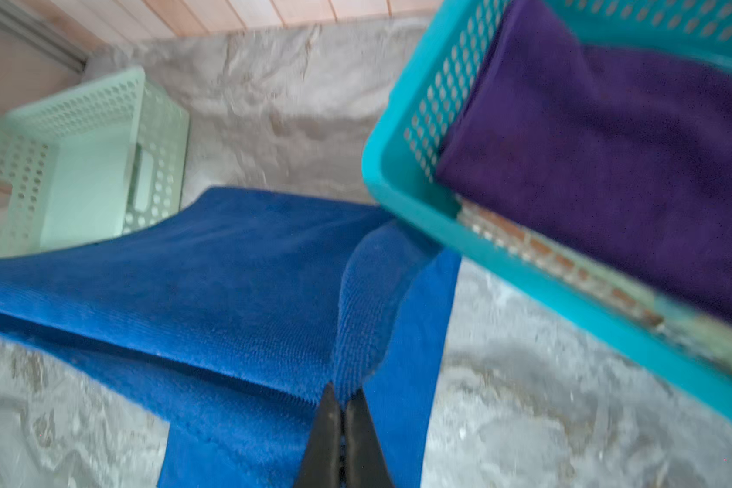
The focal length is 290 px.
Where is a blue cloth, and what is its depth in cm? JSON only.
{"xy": [129, 305], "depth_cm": 13.6}
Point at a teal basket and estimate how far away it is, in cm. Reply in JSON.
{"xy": [617, 0], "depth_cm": 23.1}
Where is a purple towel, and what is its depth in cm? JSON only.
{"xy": [617, 147], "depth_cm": 19.8}
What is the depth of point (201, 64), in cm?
43.3
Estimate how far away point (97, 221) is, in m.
0.45
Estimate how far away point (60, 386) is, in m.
0.42
